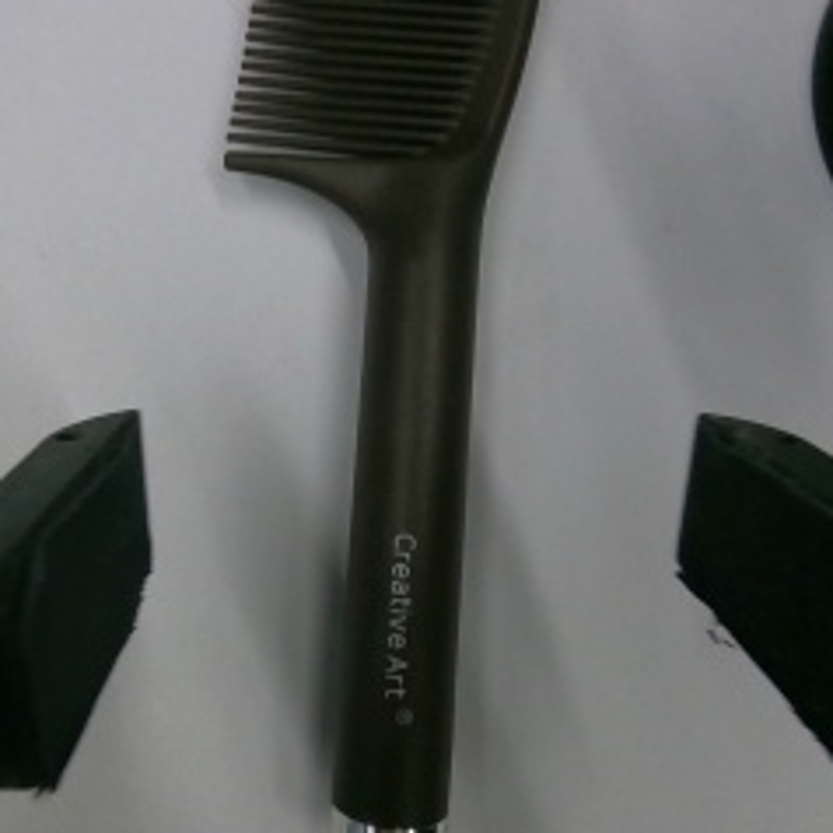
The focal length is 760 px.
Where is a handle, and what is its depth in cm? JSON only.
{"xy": [393, 768], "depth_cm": 11.3}
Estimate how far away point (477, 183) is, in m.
0.13
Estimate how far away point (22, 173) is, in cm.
13.4
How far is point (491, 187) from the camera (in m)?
0.14
